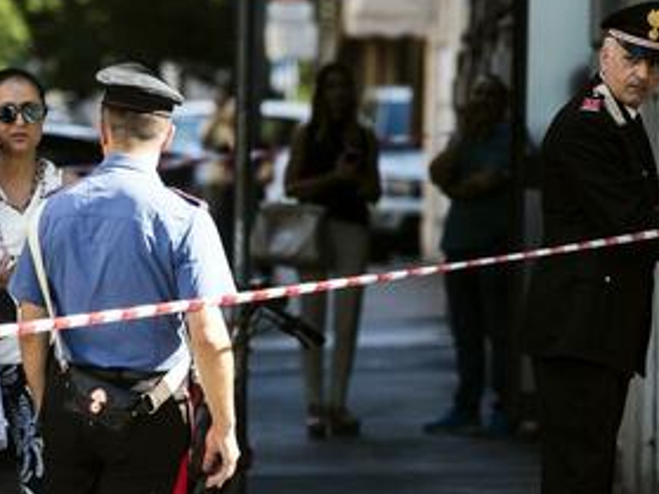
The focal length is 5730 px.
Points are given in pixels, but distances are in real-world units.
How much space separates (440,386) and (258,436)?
5.69m

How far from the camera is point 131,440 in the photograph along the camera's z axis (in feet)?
42.5

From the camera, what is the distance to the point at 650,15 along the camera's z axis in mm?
15955

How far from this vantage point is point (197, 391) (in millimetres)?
13394

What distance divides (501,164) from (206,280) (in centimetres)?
1578

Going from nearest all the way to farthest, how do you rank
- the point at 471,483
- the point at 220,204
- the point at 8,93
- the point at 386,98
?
the point at 8,93 → the point at 471,483 → the point at 220,204 → the point at 386,98

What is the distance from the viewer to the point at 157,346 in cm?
1306

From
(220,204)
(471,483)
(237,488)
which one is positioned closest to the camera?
(237,488)

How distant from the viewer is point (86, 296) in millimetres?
13049

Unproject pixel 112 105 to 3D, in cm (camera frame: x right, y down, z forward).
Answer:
(-50, -32, 1313)

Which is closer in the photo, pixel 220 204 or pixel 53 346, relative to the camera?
pixel 53 346

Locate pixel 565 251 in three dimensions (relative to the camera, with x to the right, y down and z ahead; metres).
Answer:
(0.66, 0.01, 16.09)

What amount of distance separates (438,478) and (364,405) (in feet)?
22.8

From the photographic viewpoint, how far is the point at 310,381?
1160 inches

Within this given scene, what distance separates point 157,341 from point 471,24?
110 ft

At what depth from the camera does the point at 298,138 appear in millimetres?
29217

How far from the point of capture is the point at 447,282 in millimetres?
29177

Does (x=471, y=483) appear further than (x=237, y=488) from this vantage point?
Yes

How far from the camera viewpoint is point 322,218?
93.3 feet

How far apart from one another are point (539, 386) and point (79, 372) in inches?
139

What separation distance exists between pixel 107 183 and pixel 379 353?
88.8 feet

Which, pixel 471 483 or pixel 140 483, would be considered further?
pixel 471 483

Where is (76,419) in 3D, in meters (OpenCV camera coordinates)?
(-0.58, 0.39, 13.05)
